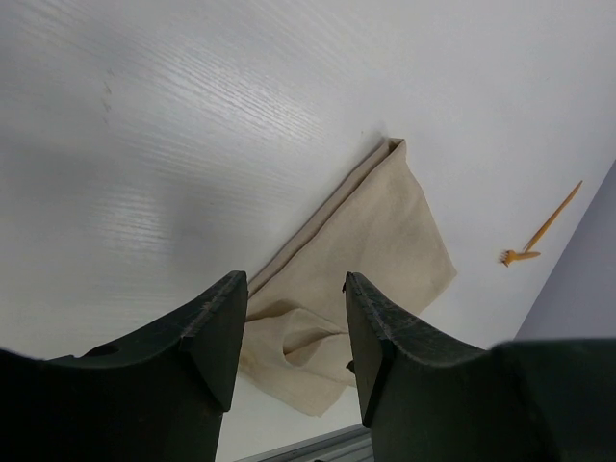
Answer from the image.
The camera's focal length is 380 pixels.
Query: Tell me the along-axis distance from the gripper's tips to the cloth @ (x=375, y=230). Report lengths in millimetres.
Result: 142 mm
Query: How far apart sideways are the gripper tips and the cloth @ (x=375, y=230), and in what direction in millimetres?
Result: right: 66 mm
